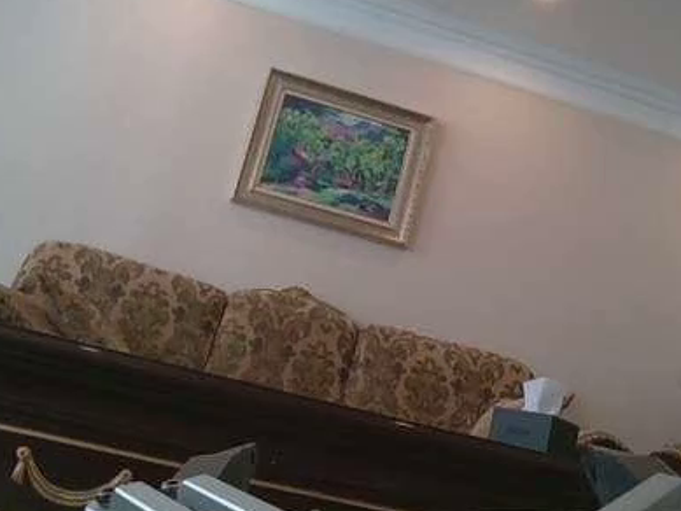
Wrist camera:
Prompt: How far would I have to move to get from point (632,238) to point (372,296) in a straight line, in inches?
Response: 51 in

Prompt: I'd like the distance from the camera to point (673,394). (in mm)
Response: Roughly 2993 mm.

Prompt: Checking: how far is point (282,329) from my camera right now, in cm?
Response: About 258 cm.

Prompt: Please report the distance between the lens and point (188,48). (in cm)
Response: Approximately 310 cm.

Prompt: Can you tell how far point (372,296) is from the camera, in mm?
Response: Depth: 2943 mm.

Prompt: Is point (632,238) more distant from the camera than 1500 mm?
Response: Yep.

